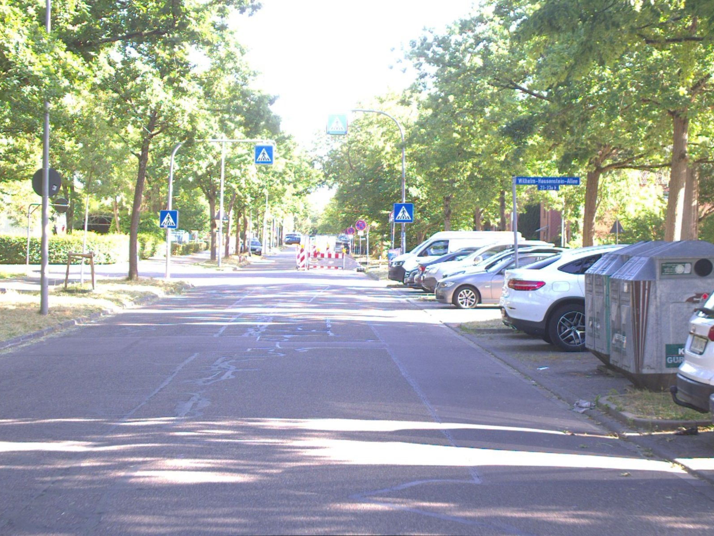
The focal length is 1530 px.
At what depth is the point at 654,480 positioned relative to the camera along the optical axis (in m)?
10.5

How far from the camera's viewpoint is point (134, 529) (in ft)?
27.0

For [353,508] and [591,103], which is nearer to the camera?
[353,508]

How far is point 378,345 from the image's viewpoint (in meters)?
23.7

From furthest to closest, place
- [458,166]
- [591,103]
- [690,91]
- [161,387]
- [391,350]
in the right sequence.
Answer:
[458,166] > [591,103] > [690,91] > [391,350] > [161,387]

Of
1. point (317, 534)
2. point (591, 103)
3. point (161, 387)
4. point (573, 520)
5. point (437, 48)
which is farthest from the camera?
point (437, 48)

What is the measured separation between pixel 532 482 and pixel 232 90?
43.4m

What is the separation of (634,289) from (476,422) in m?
3.59

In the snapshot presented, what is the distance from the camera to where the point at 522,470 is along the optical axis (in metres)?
10.6

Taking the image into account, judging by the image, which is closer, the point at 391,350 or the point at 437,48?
the point at 391,350

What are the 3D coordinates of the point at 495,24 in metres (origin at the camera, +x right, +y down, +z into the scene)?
(4.94, -8.62, 54.61)

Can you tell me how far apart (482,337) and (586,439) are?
46.0 feet

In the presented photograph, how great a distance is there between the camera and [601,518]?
346 inches

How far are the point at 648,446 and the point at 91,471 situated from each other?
4.81 meters

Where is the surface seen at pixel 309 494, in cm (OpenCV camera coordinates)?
(-29, 139, 948)

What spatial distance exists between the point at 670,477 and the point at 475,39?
44129 mm

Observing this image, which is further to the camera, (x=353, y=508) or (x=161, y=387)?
(x=161, y=387)

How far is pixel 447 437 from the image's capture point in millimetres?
12532

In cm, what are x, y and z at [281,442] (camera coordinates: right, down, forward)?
(-58, 134, 1182)

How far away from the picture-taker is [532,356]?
2191 centimetres

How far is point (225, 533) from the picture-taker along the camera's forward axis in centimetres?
812

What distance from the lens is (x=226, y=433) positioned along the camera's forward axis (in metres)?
12.5

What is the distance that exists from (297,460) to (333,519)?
92.8 inches
